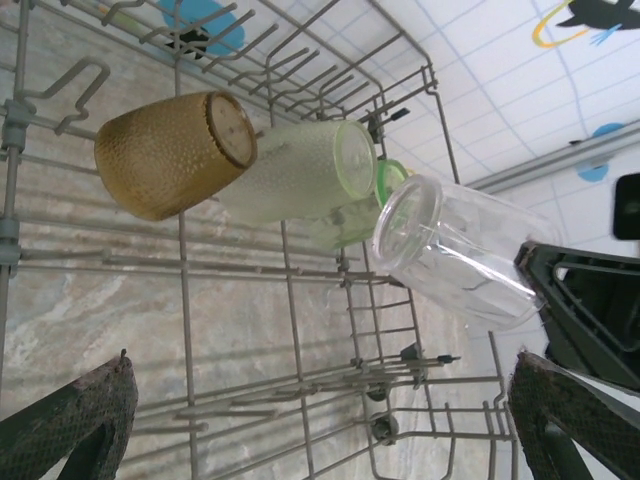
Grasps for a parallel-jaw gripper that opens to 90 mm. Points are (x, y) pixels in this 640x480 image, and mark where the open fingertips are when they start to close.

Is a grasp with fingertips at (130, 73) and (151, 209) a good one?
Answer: No

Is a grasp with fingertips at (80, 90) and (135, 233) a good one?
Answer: No

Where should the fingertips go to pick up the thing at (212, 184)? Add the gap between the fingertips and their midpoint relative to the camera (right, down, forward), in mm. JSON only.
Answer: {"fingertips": [[187, 89], [210, 211]], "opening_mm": 84, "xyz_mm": [-76, -59, 248]}

